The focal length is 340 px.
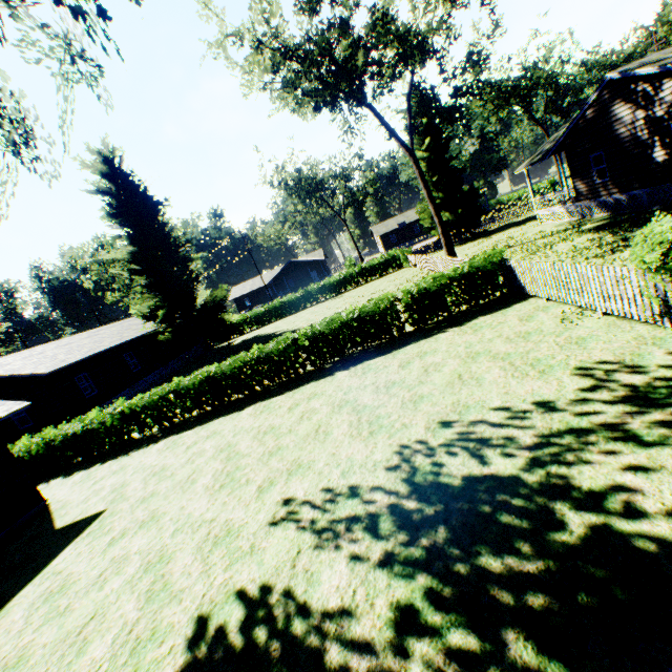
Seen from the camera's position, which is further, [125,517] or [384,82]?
[384,82]

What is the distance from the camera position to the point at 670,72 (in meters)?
13.7

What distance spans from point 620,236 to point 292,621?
1835 centimetres

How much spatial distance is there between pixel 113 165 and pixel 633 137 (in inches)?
1412

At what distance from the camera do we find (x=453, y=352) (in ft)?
33.9

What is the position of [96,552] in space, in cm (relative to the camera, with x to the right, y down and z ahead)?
(-561, 507, 786)

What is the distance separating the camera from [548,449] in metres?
5.29

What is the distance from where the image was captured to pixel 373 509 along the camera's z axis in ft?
18.4

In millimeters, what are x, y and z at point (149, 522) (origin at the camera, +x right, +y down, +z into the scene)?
(-4533, 4533, 8172)

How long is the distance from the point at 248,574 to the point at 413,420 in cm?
433

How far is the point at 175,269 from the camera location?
33.0 meters

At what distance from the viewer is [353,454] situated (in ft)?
24.2

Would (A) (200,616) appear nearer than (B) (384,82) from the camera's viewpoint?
Yes

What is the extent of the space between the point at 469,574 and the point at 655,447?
122 inches

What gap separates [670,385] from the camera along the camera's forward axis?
5504 mm

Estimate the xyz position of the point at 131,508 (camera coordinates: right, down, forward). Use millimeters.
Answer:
(-5613, 4747, 9234)

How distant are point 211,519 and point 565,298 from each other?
11.0 meters

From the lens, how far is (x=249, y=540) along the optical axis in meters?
6.14

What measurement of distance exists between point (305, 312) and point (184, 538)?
96.4ft

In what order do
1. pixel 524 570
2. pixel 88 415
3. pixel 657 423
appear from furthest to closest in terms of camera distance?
pixel 88 415
pixel 657 423
pixel 524 570

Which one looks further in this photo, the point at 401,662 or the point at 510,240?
the point at 510,240

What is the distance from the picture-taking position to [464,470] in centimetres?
560

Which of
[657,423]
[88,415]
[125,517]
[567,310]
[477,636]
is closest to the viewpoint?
[477,636]
